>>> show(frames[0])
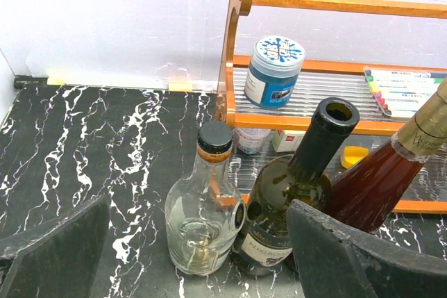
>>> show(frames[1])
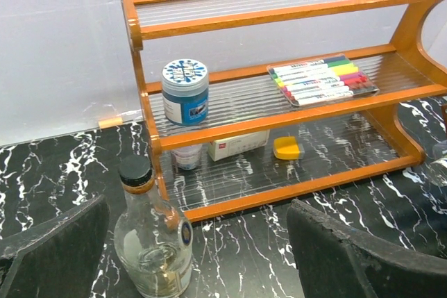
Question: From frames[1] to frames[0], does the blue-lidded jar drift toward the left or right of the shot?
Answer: right

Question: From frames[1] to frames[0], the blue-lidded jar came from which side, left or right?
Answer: left

